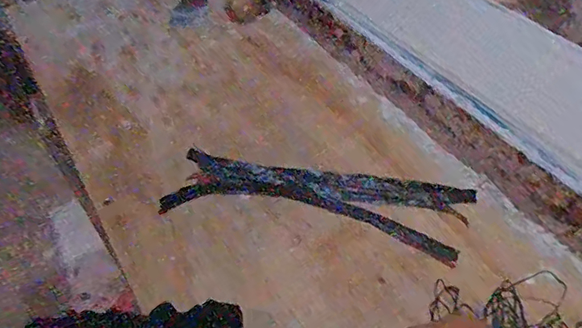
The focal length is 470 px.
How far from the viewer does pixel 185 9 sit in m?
0.704

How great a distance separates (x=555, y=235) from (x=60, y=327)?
45.0 centimetres

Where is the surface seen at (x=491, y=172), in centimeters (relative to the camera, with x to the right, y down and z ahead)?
(21.7, 0.9, 50.4)

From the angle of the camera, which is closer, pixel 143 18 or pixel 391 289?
pixel 391 289

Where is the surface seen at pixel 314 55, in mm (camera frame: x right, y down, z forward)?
(33, -153, 652)

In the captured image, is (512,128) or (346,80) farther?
(346,80)

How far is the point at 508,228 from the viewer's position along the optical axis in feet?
1.568

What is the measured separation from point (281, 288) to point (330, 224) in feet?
0.277

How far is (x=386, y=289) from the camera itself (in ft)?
1.448

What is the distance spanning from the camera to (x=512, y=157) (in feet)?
1.610

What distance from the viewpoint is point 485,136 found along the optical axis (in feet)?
1.672

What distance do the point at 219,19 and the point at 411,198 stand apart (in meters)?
0.403

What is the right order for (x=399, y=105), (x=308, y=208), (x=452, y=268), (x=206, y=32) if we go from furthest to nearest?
(x=206, y=32) > (x=399, y=105) > (x=308, y=208) > (x=452, y=268)

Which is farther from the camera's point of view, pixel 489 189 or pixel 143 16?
pixel 143 16

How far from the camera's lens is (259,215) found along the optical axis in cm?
48.1

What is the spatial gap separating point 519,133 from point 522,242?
0.374ft

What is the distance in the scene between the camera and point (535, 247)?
46.4 cm

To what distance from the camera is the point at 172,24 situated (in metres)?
0.704

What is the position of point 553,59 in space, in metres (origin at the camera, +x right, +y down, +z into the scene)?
(0.352, -0.141, 0.624)

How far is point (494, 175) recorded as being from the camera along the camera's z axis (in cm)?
50.1

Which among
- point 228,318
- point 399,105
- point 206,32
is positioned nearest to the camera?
point 228,318

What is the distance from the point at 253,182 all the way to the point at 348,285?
0.475 ft

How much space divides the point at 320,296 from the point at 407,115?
251 mm
